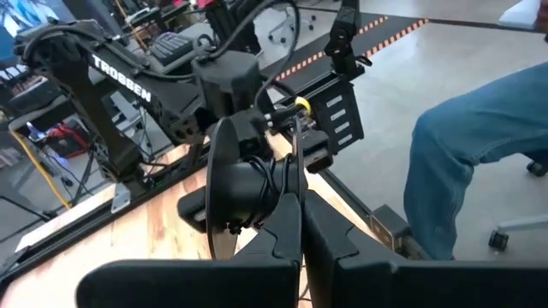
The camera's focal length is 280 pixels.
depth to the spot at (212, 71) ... 31.4 centimeters.
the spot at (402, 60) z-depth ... 213.1 centimeters.
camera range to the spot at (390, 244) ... 34.0 centimeters.
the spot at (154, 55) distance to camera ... 108.9 centimeters.
